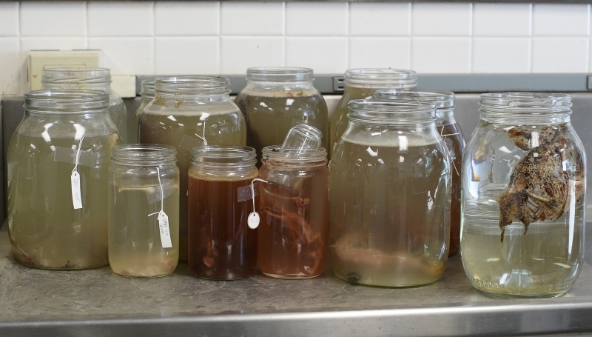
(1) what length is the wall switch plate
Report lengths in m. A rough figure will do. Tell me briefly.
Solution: Approximately 0.1 m.
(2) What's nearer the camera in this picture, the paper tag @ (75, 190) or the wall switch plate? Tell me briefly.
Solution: Looks like the paper tag.
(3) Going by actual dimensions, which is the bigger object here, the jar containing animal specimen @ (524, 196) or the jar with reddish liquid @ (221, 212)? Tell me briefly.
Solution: The jar containing animal specimen is bigger in reality.
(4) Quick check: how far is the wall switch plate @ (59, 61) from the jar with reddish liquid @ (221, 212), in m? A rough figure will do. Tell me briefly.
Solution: My estimate is 0.5 m.
